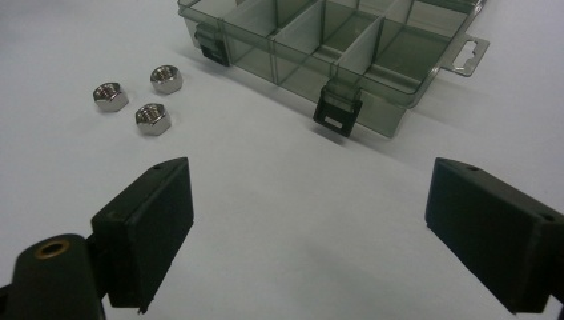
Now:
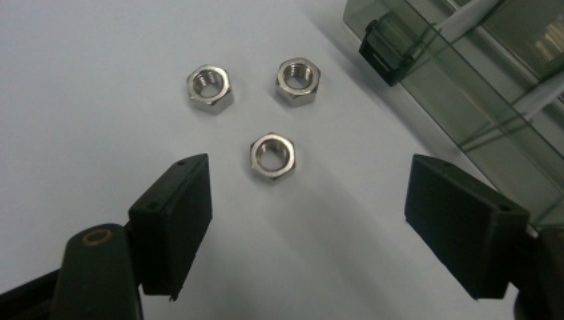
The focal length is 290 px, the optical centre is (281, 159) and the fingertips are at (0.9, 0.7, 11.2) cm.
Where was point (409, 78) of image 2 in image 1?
[239, 60]
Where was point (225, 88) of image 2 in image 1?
[119, 91]
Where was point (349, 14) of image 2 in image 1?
[192, 39]
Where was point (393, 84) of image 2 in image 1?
[229, 66]
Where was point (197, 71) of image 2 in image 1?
[99, 87]
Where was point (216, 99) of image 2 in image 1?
[113, 97]
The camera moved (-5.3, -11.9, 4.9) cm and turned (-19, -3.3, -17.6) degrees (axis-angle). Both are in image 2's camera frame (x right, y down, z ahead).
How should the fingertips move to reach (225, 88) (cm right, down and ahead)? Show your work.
Same point in image 1: (119, 91)
Lens distortion: small
With the camera's turn undone = (119, 91) rotated by (19, 3.3, 17.6) degrees = (161, -72)
Shift in y = -72 - 88 = -160 px
Pixels from centre = -72 - 159 = -231 px
Depth = (focal length * move down - pixels from centre * move ahead) / shift = (290 * (-11.9) - (-231) * 4.9) / (-160) = (-3451 - (-1131.9)) / (-160) = -2319.1 / (-160) = 14.5 cm
Right of the camera = (x - centre x) * depth / focal length = (225 - 281) * 14.5 / 290 = -2.8 cm
Down from the camera = (y - centre y) * depth / focal length = (88 - 159) * 14.5 / 290 = -3.5 cm
From the fingertips = (right, down, depth) - fingertips = (-2.8, -3.5, 14.5) - (0.9, 0.7, 11.2) = (-3.7, -4.2, 3.3) cm
If I closed now, would that point be between the fingertips? no
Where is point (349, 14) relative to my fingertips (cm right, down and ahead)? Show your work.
Same point in image 1: (192, 39)
Lens distortion: small
With the camera's turn undone = (192, 39) rotated by (19, 3.3, 17.6) degrees = (257, -119)
Shift in y = -119 - 14 = -133 px
Pixels from centre = -119 - 159 = -278 px
Depth = (focal length * move down - pixels from centre * move ahead) / shift = (290 * (-11.9) - (-278) * 4.9) / (-133) = (-3451 - (-1362.2)) / (-133) = -2088.8 / (-133) = 15.7 cm
Right of the camera = (x - centre x) * depth / focal length = (349 - 281) * 15.7 / 290 = 3.7 cm
Down from the camera = (y - centre y) * depth / focal length = (14 - 159) * 15.7 / 290 = -7.8 cm
From the fingertips = (right, down, depth) - fingertips = (3.7, -7.8, 15.7) - (0.9, 0.7, 11.2) = (2.8, -8.5, 4.5) cm
If I closed now, would that point be between the fingertips? no
